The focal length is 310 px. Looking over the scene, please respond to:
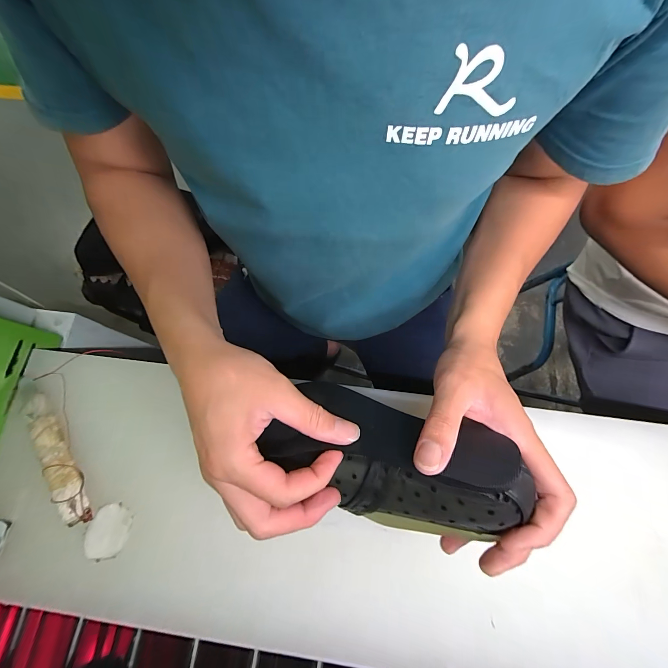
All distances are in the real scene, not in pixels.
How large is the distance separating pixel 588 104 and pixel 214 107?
249mm

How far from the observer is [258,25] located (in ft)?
0.504

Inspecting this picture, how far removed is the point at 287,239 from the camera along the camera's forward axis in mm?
270

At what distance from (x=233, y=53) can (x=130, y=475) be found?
1.221 feet

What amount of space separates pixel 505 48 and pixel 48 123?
318mm

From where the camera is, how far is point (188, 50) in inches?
6.69

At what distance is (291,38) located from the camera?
0.155 meters

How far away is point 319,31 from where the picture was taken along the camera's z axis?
5.97 inches

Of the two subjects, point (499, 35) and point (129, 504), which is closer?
point (499, 35)

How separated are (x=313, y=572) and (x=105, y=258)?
25.98 inches

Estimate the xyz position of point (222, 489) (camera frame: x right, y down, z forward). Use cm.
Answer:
(-7.6, 10.6, 21.3)

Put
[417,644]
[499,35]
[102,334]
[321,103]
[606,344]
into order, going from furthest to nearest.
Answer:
[606,344], [102,334], [417,644], [321,103], [499,35]

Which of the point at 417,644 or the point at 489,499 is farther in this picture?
the point at 417,644

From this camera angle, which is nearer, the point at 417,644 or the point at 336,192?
the point at 336,192

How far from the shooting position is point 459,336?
11.12 inches

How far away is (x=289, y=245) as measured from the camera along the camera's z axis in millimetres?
276

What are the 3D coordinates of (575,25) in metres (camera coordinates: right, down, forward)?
(0.117, -0.149, 0.151)

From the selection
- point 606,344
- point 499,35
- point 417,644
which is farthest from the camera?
point 606,344

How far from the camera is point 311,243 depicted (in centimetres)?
27.2

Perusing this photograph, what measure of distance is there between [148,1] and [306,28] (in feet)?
0.271

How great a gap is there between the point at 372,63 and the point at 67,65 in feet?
0.676

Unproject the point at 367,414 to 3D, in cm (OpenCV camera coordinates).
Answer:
(3.0, 7.2, 27.9)

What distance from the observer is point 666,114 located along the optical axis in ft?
0.677
